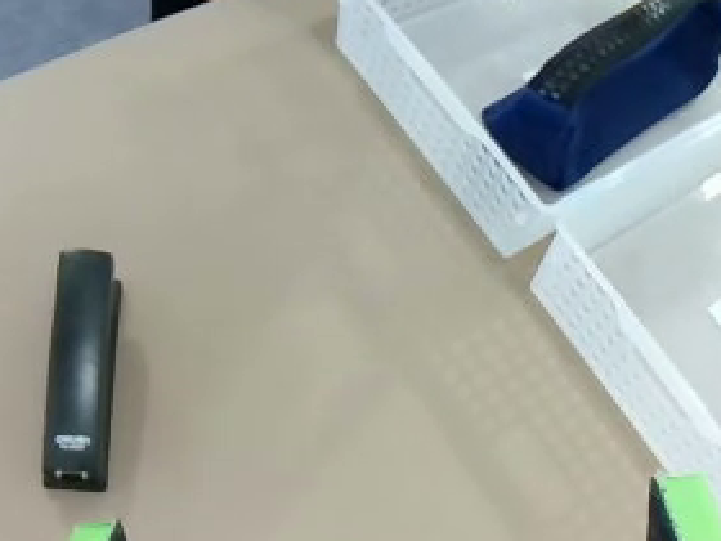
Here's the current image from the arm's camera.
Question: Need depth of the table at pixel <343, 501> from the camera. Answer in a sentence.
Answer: The camera is 481 millimeters from the table at pixel <343, 501>.

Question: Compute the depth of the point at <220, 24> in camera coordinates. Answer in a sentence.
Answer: That's 614 millimeters.

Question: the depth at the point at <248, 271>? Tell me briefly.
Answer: Estimated at 533 millimeters.

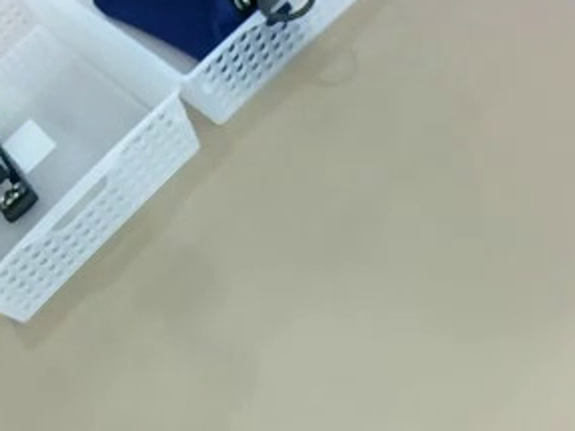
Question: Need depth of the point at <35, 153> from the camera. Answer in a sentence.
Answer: The camera is 599 millimeters from the point at <35, 153>.

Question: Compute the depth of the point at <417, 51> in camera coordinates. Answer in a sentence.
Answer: That's 545 millimeters.

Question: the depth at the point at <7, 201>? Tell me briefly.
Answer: Estimated at 559 millimeters.

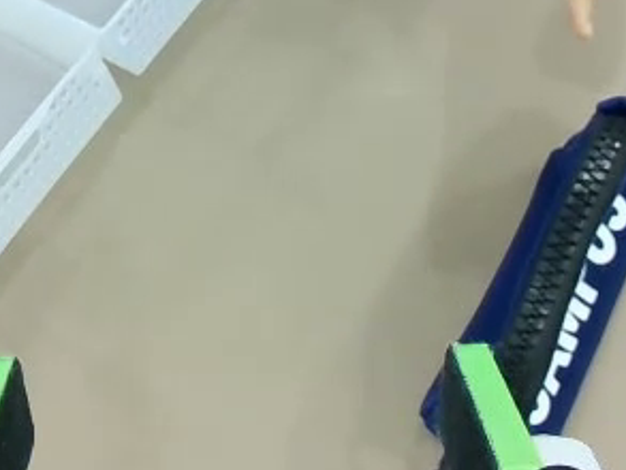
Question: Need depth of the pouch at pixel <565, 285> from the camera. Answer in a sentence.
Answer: The camera is 370 millimeters from the pouch at pixel <565, 285>.

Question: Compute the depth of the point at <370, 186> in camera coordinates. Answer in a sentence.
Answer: That's 517 millimeters.

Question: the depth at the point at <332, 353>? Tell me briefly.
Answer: Estimated at 477 millimeters.

